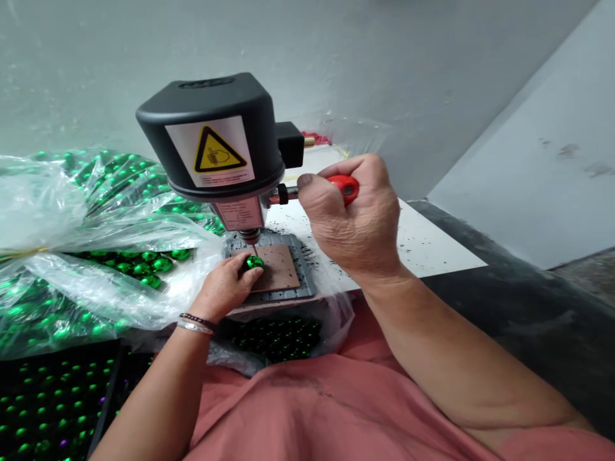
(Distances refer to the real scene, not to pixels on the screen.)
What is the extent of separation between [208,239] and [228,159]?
248 millimetres

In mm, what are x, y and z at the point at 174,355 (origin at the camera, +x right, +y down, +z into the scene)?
(-138, 176, 187)

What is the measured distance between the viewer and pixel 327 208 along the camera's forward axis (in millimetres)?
130

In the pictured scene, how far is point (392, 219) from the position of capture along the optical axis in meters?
0.146

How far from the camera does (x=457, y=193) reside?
1.443 metres

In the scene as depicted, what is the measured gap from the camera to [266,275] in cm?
33.5

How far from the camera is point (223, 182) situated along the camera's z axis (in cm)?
11.7

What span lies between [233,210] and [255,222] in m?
0.033

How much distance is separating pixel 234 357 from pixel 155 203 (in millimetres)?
442

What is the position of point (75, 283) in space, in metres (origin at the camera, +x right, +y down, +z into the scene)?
(-0.338, 0.105, 0.230)

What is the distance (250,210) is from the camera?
0.182 m

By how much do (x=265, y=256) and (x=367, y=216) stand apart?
262 millimetres

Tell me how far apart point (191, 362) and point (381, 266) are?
0.232 meters

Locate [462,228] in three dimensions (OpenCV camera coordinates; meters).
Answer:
(0.908, -0.014, 1.440)

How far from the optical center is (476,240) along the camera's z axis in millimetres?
1372

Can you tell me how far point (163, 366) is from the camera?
0.180 meters

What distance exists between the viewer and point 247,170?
119mm
